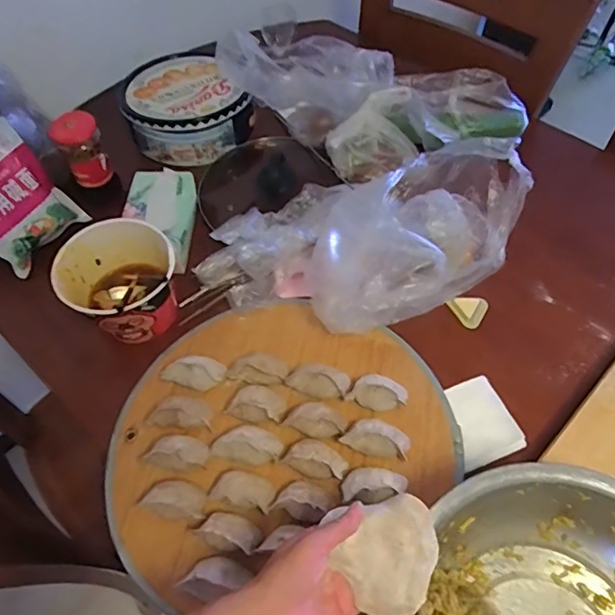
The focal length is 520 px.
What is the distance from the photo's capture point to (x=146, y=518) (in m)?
0.563

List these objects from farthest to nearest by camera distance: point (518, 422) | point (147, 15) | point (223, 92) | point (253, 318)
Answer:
point (147, 15) > point (223, 92) > point (253, 318) > point (518, 422)

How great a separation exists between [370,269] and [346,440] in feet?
0.658

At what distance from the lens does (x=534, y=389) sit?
2.143 ft

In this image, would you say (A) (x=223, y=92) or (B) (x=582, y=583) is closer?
(B) (x=582, y=583)

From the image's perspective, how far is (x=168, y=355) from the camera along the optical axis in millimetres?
679

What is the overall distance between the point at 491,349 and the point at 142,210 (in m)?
0.506

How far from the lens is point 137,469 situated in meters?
0.599

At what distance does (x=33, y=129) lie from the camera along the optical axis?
0.767 m

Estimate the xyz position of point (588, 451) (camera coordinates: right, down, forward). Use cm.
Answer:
(30.7, 15.7, 56.7)

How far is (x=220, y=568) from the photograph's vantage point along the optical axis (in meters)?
0.513

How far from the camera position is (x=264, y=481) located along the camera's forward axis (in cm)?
57.4

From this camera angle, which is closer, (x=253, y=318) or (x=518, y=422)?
(x=518, y=422)

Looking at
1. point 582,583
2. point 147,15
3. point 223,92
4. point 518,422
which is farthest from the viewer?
point 147,15

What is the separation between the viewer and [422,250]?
60.5cm

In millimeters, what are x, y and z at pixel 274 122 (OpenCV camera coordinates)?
(-66, -367, 1031)

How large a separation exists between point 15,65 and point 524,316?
0.891 m

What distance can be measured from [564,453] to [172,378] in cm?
46.0

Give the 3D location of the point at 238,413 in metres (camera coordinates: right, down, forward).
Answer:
(-0.081, 0.126, 0.611)

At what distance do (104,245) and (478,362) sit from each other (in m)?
0.512

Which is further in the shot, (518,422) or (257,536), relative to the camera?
(518,422)

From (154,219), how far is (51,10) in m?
0.438

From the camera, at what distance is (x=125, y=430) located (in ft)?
2.043
